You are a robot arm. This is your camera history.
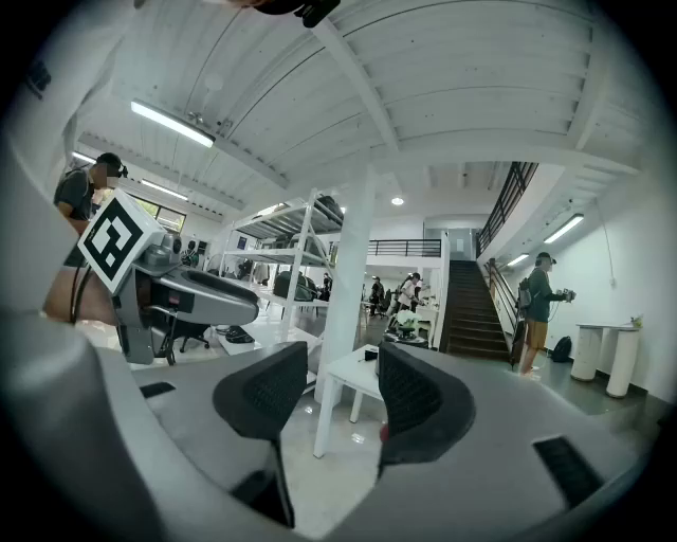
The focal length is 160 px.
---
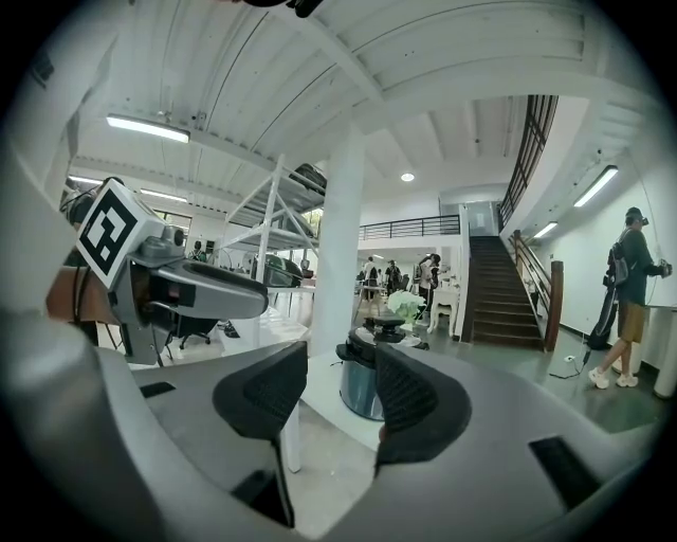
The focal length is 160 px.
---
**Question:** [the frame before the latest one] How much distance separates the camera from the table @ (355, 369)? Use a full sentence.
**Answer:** The table @ (355, 369) sits 0.82 meters from the camera.

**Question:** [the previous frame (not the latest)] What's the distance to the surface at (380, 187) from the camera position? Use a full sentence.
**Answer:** The camera is separated from the surface at (380, 187) by 7.26 meters.

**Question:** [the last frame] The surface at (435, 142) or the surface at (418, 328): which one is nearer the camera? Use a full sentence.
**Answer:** From the camera's viewpoint, the closer of the surface at (435, 142) and the surface at (418, 328) is the surface at (418, 328).

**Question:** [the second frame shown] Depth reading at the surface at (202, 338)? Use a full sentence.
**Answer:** The camera depth at the surface at (202, 338) is 1.86 meters.

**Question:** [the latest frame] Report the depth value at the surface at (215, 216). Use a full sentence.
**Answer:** The depth of the surface at (215, 216) is 4.53 meters.

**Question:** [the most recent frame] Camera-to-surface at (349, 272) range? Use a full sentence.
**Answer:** The surface at (349, 272) sits 1.29 meters from the camera.

